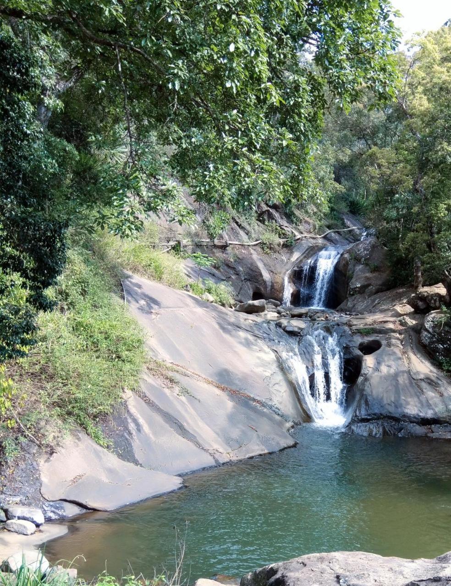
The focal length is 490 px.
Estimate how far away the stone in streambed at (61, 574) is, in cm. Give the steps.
Endpoints: (45, 575), (77, 575)
Actual span ~ 27.6 cm
Span in pixels = 77 - 45 = 32 px
Depth = focal length * actual span / span in pixels = 490 * 27.6 / 32 = 422.6 cm
